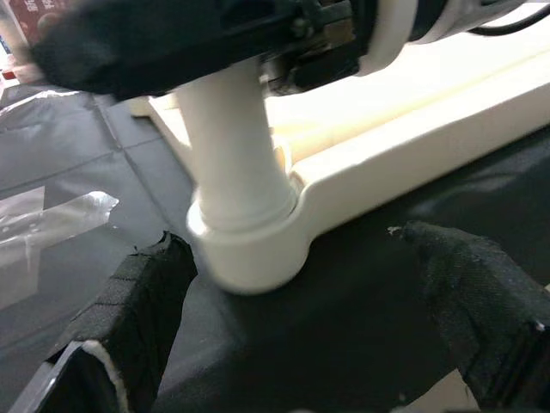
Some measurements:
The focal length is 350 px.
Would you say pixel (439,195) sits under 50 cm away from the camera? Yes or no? Yes
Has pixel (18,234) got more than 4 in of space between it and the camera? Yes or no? Yes
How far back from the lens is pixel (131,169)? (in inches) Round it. 12
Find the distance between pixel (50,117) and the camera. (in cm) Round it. 49
